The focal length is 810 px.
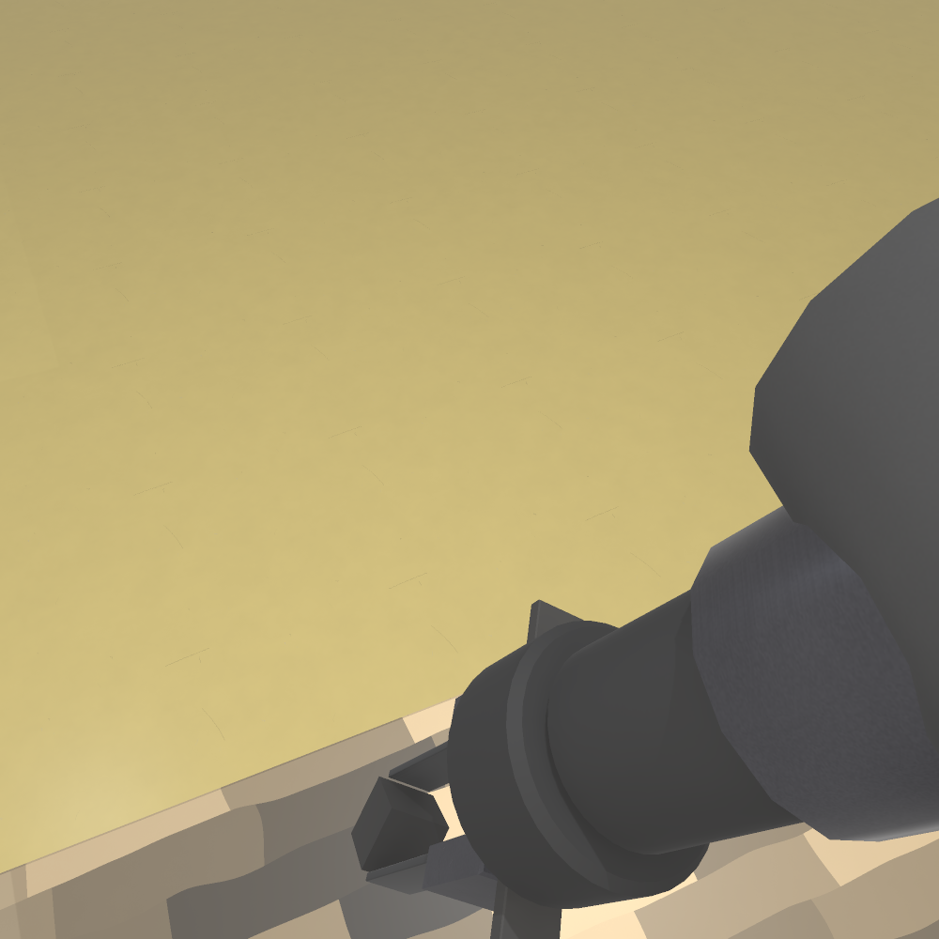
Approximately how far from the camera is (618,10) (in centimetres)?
310.7

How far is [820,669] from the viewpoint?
144mm

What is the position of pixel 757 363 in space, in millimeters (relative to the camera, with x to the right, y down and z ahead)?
(650, -238, 1824)

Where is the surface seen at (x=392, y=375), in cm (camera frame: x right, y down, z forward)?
(-17.1, -21.1, 180.5)

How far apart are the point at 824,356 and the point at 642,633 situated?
0.280 ft

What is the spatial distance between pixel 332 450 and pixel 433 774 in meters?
1.370

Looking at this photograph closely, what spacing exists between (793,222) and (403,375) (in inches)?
46.67

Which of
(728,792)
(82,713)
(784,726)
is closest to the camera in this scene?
(784,726)

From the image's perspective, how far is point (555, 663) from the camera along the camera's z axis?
0.757 feet

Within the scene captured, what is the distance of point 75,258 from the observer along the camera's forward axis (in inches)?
82.31

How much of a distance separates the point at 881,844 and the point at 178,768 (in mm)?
1045

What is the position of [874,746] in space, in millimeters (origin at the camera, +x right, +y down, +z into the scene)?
(70, 48, 140)

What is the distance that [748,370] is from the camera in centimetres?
181.0

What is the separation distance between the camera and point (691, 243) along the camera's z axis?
212.2 cm

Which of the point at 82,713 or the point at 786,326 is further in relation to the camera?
the point at 786,326

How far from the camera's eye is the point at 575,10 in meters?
3.108

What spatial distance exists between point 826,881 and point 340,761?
1.021ft

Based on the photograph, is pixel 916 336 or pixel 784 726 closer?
pixel 916 336

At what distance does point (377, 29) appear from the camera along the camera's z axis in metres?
3.004

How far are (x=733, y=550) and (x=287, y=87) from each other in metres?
2.918

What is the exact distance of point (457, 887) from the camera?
252 millimetres

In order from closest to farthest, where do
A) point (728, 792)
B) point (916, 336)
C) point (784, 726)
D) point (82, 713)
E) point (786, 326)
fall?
point (916, 336) < point (784, 726) < point (728, 792) < point (82, 713) < point (786, 326)

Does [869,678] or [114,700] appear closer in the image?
[869,678]
